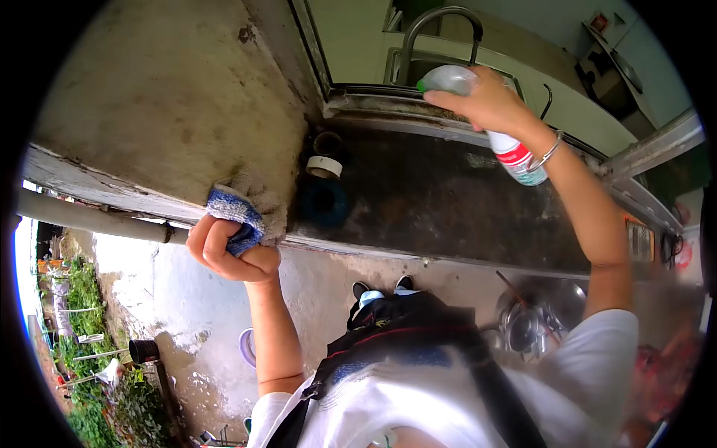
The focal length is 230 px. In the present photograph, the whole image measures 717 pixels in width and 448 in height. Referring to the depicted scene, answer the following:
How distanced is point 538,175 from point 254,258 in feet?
1.171

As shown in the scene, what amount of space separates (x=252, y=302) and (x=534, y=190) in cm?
48.4

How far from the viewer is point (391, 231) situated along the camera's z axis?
13.41 inches

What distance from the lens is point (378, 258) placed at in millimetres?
1441

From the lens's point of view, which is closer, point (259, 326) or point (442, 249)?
point (259, 326)

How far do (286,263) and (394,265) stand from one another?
0.785 m

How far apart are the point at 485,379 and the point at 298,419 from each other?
19.9 centimetres

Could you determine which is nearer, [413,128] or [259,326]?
[259,326]

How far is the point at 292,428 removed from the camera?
171mm

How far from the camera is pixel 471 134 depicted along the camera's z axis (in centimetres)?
31.4

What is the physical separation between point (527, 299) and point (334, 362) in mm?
1290

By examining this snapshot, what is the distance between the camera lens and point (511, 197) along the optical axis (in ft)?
1.078

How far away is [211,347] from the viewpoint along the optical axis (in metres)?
1.602

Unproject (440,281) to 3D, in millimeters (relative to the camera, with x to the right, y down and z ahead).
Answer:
(468, 282, 1418)

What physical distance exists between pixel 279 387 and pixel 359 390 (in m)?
0.177

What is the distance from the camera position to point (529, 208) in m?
0.325

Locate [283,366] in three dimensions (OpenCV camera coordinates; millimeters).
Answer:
(-126, 190, 287)

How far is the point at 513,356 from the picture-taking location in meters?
0.215

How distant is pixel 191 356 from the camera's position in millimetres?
1583

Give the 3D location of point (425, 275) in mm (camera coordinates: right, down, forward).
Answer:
(356, 236, 1395)
